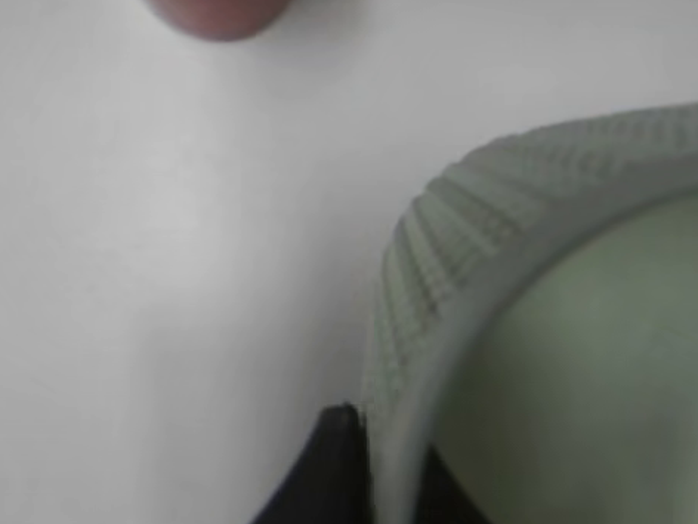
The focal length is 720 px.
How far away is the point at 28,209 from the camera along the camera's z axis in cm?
22.8

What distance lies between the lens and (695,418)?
6.30 inches

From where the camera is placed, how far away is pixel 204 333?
23.6 cm

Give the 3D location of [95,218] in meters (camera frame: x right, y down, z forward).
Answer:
(-0.080, -0.014, 0.231)

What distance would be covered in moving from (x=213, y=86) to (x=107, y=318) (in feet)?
0.267

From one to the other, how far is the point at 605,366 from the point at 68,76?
0.178 meters

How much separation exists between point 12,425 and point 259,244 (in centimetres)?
9.6

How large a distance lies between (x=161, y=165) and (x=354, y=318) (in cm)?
7.9

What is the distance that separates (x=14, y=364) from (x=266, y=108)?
114 mm

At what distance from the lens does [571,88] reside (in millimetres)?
243

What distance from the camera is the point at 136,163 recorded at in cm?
23.1

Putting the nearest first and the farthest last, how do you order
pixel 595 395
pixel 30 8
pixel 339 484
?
pixel 339 484, pixel 595 395, pixel 30 8

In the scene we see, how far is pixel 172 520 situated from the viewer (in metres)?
0.238

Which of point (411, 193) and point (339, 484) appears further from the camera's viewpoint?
point (411, 193)

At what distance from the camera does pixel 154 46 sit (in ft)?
0.752

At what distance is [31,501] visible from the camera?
0.766 feet

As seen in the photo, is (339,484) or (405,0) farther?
(405,0)

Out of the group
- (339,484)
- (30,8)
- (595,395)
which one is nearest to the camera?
(339,484)

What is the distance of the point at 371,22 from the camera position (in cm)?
23.5

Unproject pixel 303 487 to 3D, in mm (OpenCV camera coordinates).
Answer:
(-6, 28, 90)

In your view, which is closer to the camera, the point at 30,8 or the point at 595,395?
the point at 595,395

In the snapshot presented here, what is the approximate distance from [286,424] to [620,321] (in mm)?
125

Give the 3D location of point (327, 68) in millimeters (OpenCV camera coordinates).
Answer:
(-7, -62, 235)
